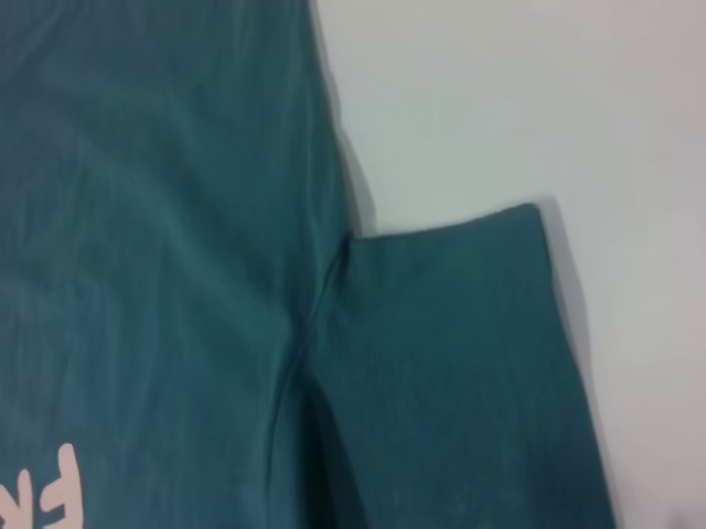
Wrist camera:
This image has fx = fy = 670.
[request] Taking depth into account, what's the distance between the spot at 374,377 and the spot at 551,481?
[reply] Roughly 7.3 centimeters.
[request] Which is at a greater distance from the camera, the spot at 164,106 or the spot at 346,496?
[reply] It's the spot at 164,106.
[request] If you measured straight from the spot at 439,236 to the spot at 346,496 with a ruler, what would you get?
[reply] Best guess: 10.1 centimeters.
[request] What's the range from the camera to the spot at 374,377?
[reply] Approximately 25.0 centimeters.
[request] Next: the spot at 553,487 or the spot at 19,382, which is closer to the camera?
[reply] The spot at 553,487 is the nearer one.
